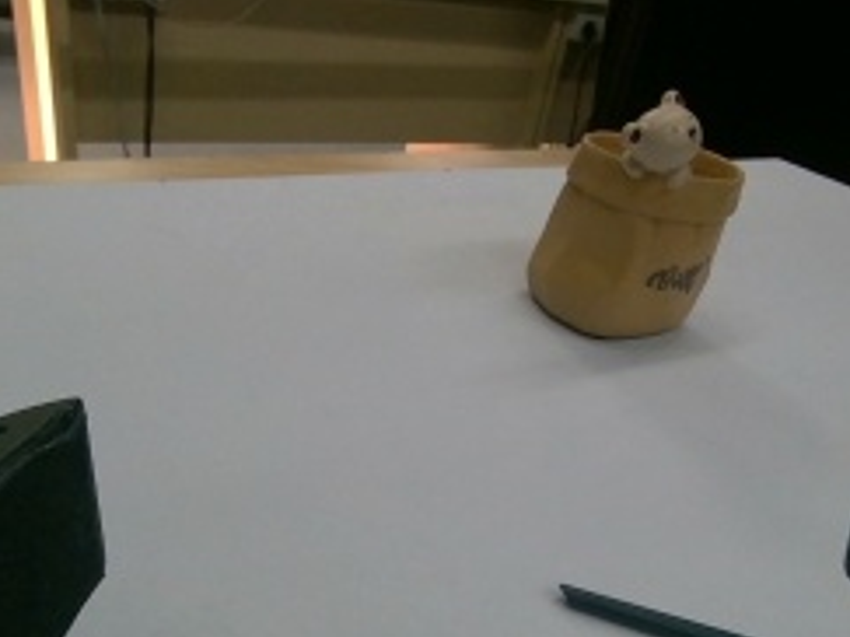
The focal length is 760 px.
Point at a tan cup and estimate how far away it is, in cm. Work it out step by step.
Position in the image: (624, 250)
Edges: (592, 333), (658, 175)
Span in pixels = sqrt((658 - 592)^2 + (333 - 175)^2) = 171 px
True span: about 7.2 cm
Distance = focal length * true span / span in pixels = 760 * 7.2 / 171 = 32.0 cm
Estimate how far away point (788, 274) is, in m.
0.466
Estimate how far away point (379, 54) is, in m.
1.620
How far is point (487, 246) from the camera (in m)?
0.424
